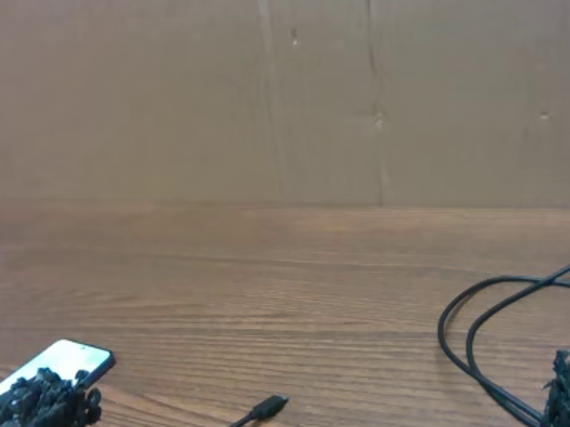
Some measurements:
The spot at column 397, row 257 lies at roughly 52 cm from the camera.
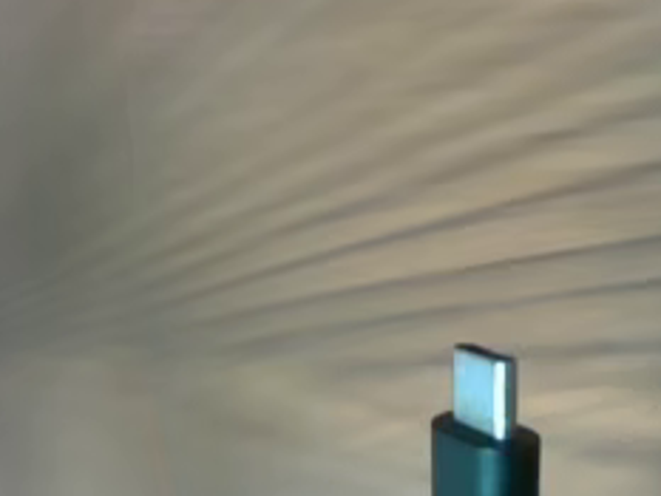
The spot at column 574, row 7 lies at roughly 12 cm from the camera.
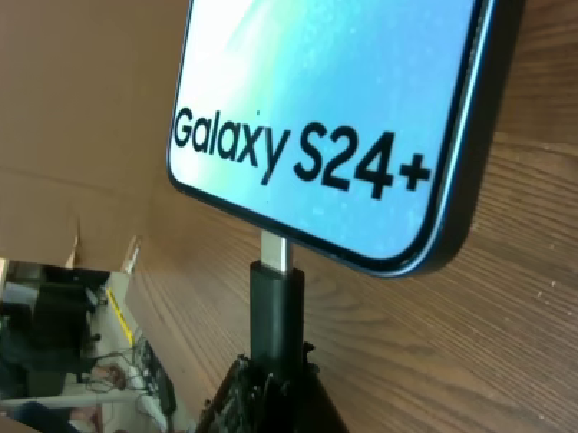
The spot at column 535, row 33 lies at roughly 33 cm from the camera.
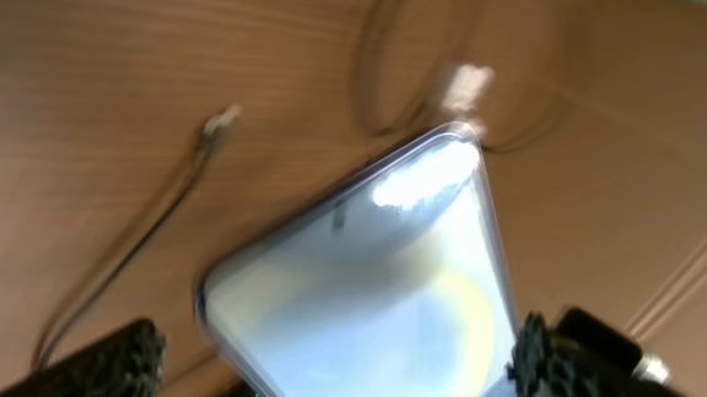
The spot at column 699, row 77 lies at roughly 69 cm from the camera.
